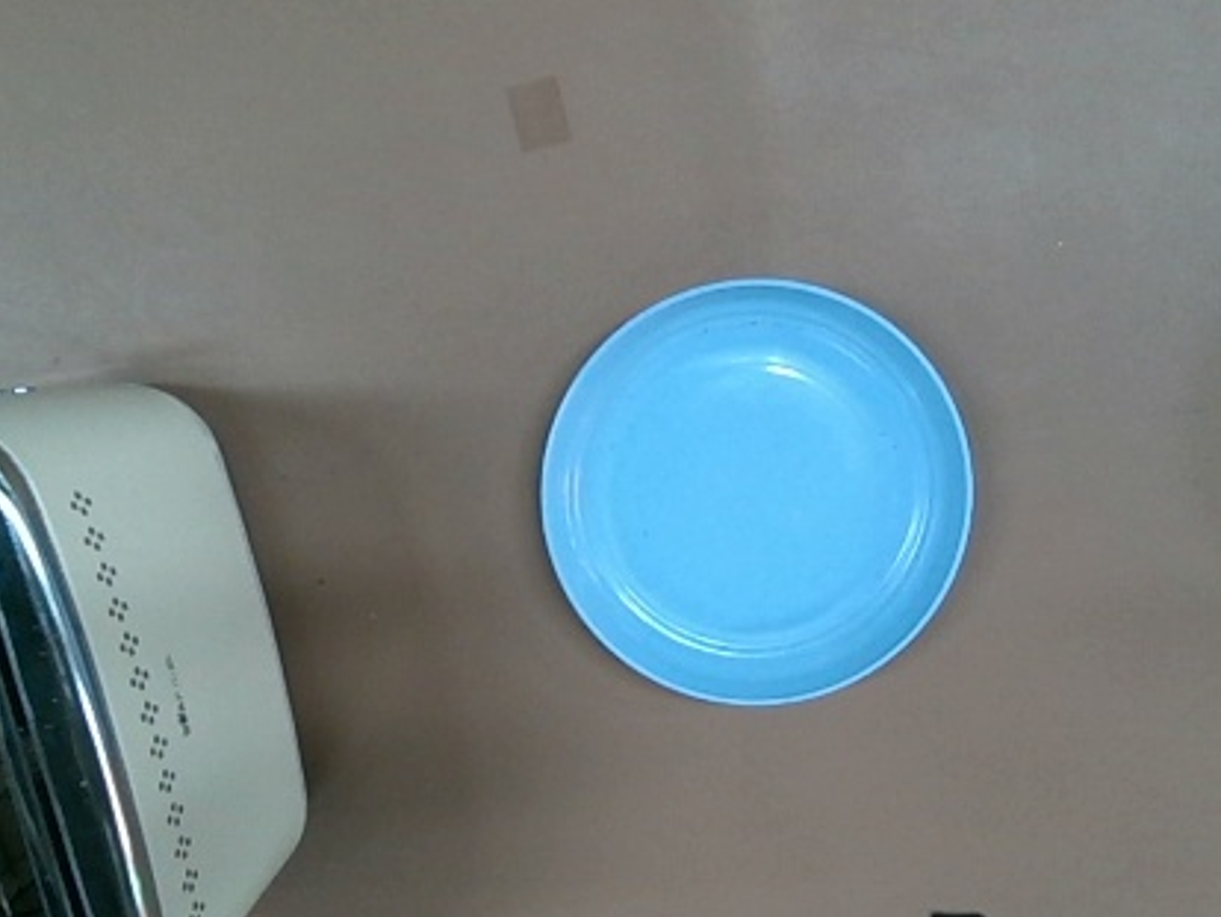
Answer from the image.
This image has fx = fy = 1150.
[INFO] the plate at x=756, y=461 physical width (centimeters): 20
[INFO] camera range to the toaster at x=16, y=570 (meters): 0.37
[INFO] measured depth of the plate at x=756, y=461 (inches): 21
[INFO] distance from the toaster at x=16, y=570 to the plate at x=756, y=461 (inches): 12
